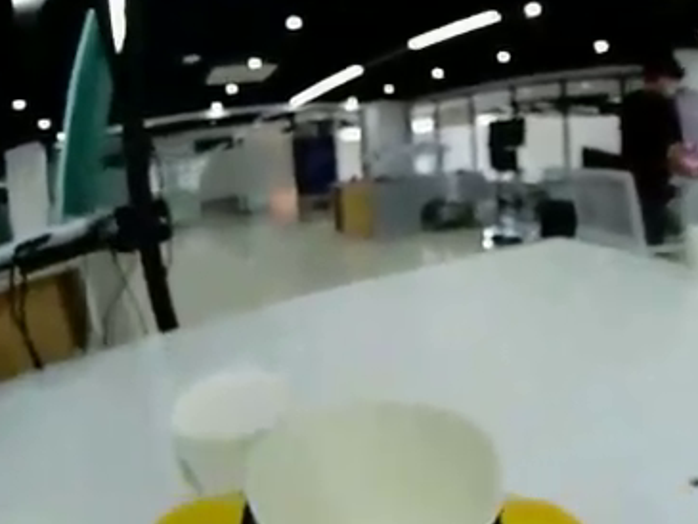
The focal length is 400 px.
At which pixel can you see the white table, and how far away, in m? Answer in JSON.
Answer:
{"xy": [653, 371], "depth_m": 0.260}

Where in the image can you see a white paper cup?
[375,479]

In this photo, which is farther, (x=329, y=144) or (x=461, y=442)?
(x=329, y=144)

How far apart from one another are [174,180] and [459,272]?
6.143 metres

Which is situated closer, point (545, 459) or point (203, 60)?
point (545, 459)

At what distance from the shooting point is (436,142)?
547.5 centimetres

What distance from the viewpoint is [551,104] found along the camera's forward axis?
4.838 m

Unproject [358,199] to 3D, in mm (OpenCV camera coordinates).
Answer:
(126, -842, 5425)

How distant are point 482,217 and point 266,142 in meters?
3.348

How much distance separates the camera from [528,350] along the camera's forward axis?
329mm

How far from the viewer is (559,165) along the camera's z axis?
196.05 inches

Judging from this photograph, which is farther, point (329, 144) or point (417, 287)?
point (329, 144)

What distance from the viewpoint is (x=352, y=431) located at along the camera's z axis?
0.107m

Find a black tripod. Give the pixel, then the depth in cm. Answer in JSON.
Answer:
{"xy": [140, 142], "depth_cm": 51.4}

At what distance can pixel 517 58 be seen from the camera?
192.59 inches

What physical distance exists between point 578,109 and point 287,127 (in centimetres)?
413.5

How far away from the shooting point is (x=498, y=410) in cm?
24.8

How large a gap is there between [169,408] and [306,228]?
588.7 cm

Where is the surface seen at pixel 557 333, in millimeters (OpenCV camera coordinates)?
(206, 66, 359)

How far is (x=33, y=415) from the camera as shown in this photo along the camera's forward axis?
0.889ft
